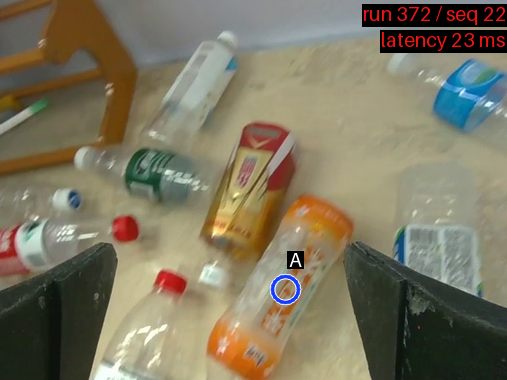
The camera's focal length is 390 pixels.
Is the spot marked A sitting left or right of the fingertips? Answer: right
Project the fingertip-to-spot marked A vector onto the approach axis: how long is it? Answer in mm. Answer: 75
